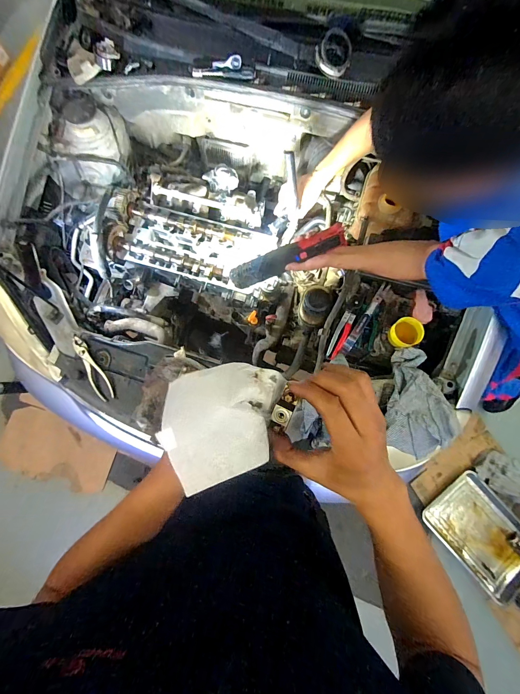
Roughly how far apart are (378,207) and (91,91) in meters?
0.890

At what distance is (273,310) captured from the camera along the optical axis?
3.313ft

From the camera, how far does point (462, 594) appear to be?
129.5cm

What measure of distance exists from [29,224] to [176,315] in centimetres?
51.7

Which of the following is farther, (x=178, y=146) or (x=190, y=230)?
(x=178, y=146)

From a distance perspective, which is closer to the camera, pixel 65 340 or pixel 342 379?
pixel 342 379

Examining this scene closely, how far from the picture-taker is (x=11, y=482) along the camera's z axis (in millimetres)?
1532

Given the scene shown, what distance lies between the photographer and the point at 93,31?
0.801m

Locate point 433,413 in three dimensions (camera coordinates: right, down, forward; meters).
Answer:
(0.405, 0.155, 0.686)

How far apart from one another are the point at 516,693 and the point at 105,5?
9.537ft

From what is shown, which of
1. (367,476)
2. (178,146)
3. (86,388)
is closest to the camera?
(367,476)

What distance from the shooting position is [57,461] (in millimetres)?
1540

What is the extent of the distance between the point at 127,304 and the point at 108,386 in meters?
0.365

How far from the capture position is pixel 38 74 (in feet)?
2.770

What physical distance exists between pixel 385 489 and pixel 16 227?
113.9 centimetres

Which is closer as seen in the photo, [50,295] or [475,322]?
[475,322]

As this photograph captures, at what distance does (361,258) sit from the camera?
72.5 centimetres

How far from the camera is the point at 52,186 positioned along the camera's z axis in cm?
97.2

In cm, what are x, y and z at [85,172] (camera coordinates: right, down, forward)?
(-56.6, -56.5, 95.3)

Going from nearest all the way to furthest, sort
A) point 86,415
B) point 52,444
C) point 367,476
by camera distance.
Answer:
1. point 367,476
2. point 86,415
3. point 52,444

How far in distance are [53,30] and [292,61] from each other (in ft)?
2.244

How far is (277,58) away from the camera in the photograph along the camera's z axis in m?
0.742

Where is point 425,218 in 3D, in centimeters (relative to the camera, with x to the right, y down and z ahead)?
(43.1, -33.5, 76.6)
